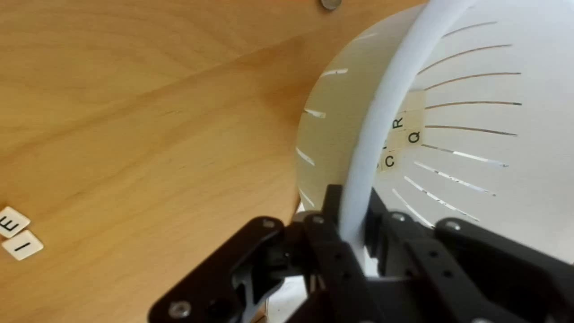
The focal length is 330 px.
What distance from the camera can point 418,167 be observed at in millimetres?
332

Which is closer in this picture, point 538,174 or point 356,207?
point 356,207

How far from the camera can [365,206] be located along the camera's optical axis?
0.438 feet

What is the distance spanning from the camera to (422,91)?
12.12 inches

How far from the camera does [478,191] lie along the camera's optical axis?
0.979 ft

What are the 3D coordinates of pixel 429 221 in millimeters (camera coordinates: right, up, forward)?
(129, -53, 301)

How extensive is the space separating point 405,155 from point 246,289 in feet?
0.901

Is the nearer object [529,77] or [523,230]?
[529,77]

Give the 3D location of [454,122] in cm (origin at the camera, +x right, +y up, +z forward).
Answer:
(15.3, 3.8, 30.4)

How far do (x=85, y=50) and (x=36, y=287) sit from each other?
0.200 metres

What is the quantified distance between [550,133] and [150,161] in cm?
31.9

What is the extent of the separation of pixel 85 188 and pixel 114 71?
0.096 m

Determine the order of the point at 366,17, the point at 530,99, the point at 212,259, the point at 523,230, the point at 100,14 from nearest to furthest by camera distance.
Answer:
the point at 212,259, the point at 100,14, the point at 530,99, the point at 523,230, the point at 366,17

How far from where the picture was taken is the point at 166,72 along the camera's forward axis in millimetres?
257

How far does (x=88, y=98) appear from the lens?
241mm

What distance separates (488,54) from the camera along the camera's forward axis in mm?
247

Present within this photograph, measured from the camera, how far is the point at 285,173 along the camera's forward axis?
34.3 cm

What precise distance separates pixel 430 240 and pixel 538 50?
0.197m

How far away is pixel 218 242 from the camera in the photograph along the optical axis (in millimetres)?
338

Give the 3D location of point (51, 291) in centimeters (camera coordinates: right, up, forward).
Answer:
(-20.2, -10.9, 28.0)

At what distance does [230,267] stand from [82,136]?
210 millimetres

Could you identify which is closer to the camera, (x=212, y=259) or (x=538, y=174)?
(x=212, y=259)

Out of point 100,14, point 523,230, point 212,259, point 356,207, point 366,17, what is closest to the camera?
point 212,259
